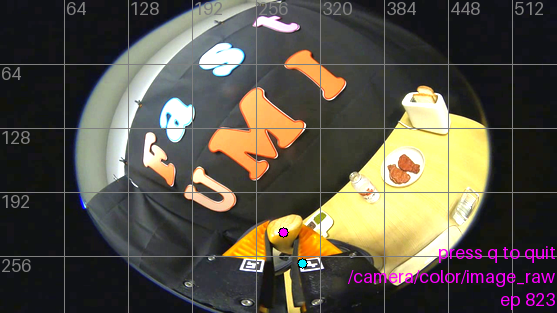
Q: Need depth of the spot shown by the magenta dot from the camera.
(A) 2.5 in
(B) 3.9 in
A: B
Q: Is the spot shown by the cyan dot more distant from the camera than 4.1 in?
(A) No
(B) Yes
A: A
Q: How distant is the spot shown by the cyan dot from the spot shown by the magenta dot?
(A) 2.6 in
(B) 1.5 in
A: B
